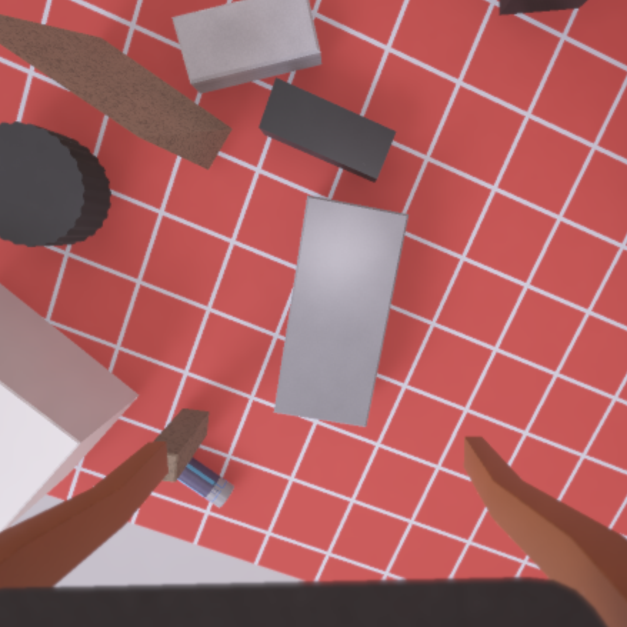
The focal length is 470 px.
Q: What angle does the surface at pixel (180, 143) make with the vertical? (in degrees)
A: 0
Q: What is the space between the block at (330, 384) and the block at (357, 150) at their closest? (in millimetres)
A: 15
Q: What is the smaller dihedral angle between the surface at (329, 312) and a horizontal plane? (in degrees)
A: 0
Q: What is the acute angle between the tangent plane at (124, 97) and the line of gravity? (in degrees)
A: 16
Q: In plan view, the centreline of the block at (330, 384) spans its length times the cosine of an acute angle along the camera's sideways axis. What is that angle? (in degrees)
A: 81
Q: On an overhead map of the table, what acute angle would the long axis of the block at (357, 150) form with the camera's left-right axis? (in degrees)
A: 21
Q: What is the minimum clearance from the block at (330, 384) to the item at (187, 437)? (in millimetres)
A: 44
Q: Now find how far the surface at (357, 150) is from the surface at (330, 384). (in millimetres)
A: 114
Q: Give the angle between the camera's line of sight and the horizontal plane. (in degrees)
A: 80
